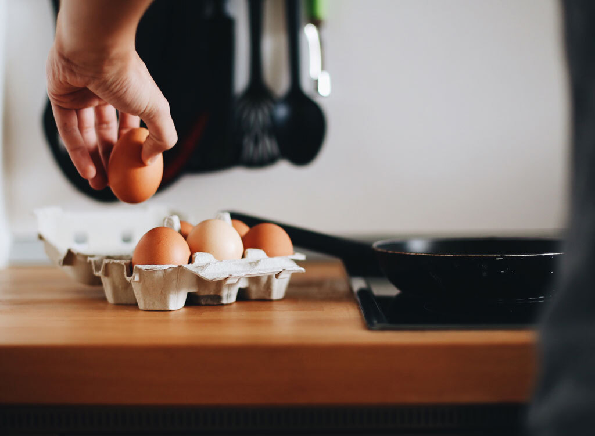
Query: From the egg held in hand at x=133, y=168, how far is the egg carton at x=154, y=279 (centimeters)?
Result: The segment joining the egg held in hand at x=133, y=168 and the egg carton at x=154, y=279 has a length of 9.3 centimeters.
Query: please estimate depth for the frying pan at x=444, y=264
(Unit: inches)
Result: In this image, the depth of the frying pan at x=444, y=264 is roughly 21.4 inches.
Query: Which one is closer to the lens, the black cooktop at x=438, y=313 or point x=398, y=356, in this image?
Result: Of the two, the black cooktop at x=438, y=313 and point x=398, y=356, the one nearest the camera is point x=398, y=356.
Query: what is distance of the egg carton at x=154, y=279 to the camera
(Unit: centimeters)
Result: From the viewpoint of this photo, the egg carton at x=154, y=279 is 55.5 centimeters away.
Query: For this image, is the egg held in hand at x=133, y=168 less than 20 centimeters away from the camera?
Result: no
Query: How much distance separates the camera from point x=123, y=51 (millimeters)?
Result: The z-distance from the camera to point x=123, y=51 is 473 millimeters.
